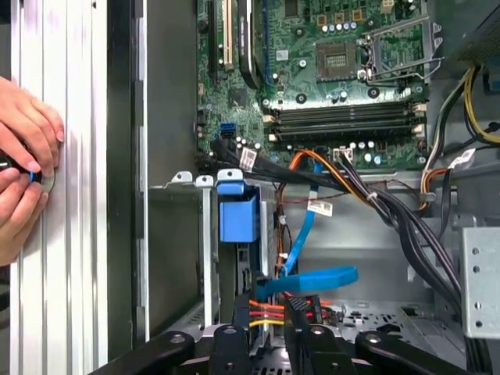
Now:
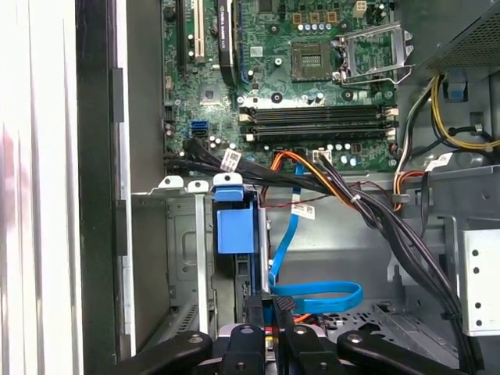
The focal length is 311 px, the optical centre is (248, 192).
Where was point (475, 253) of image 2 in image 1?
[475, 251]
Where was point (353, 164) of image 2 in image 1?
[378, 162]
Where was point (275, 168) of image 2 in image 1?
[293, 166]
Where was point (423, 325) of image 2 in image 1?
[449, 330]
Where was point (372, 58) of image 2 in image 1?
[400, 53]
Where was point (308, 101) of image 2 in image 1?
[333, 101]
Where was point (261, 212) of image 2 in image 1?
[262, 206]
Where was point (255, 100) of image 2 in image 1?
[280, 101]
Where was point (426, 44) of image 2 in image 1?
[456, 34]
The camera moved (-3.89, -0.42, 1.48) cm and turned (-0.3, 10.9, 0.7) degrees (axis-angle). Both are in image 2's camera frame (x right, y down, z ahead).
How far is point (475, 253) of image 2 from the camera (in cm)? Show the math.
Same point in image 1: (475, 251)
Lens distortion: small
With the camera's turn undone = (475, 251) rotated by (0.3, -10.9, -0.7) degrees = (395, 241)
Shift in x = 395 - 475 = -80 px
Pixels from centre = 395 - 248 = 147 px
Depth = (focal length * move right - pixels from centre * move ahead) / shift = (311 * (-3.89) - 147 * 1.48) / (-80) = (-1209.79 - 217.56) / (-80) = -1427.35 / (-80) = 17.8 cm
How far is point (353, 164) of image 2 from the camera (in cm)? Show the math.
Same point in image 1: (378, 162)
Lens distortion: small
With the camera's turn undone = (378, 162) rotated by (0.3, -10.9, -0.7) degrees = (313, 161)
Shift in x = 313 - 353 = -40 px
Pixels from centre = 313 - 248 = 65 px
Depth = (focal length * move right - pixels from centre * move ahead) / shift = (311 * (-3.89) - 65 * 1.48) / (-40) = (-1209.79 - 96.2) / (-40) = -1305.99 / (-40) = 32.6 cm
